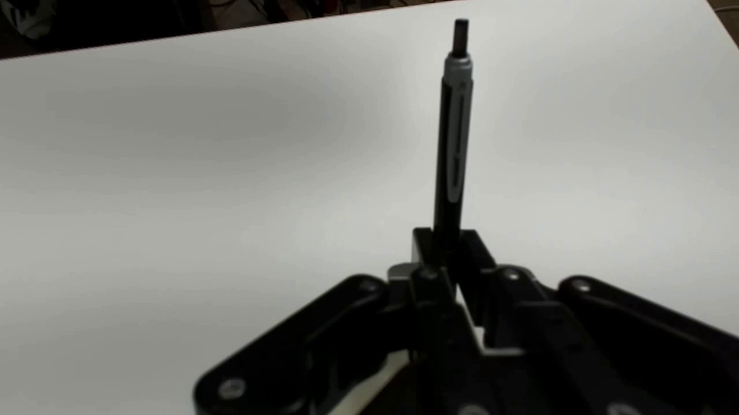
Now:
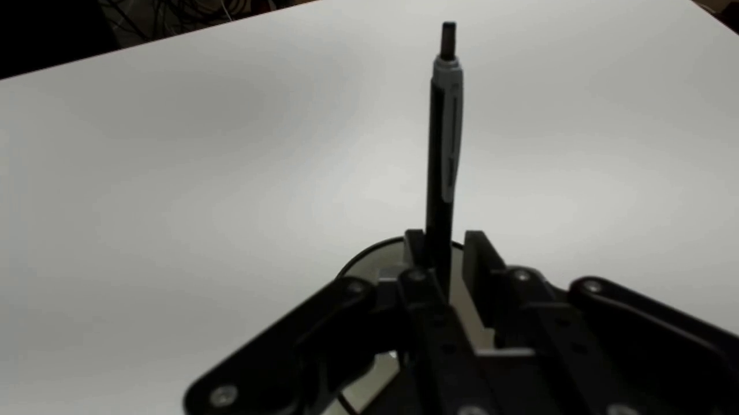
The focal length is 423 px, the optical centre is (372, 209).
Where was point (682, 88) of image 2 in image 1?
[702, 175]
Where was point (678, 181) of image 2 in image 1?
[656, 270]
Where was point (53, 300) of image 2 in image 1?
[105, 256]
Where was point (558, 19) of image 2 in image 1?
[604, 75]
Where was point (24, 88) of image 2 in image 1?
[107, 61]
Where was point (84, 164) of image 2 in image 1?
[143, 143]
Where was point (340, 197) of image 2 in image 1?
[344, 218]
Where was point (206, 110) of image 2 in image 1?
[250, 111]
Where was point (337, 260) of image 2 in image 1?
[327, 273]
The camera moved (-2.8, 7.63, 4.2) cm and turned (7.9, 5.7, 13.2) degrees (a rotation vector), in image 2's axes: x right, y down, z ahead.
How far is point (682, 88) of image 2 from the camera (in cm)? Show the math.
Match in image 1: (702, 175)
Lens distortion: small
Without the rotation = (702, 175) rotated by (-7.9, -5.7, -13.2) degrees = (627, 169)
Disparity in y = 169 - 88 = 81 px
Pixels from centre = 169 - 209 = -40 px
Depth = (focal length * move down - pixels from centre * move ahead) / disparity = (423 * 7.63 - (-40) * 4.2) / 81 = (3227.49 - (-168)) / 81 = 3395.49 / 81 = 41.9 cm
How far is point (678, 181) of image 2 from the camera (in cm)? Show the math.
Match in image 1: (656, 270)
Lens distortion: small
Without the rotation = (656, 270) rotated by (-7.9, -5.7, -13.2) degrees = (616, 265)
Disparity in y = 265 - 181 = 84 px
Pixels from centre = 265 - 209 = 56 px
Depth = (focal length * move down - pixels from centre * move ahead) / disparity = (423 * 7.63 - 56 * 4.2) / 84 = (3227.49 - 235.2) / 84 = 2992.29 / 84 = 35.6 cm
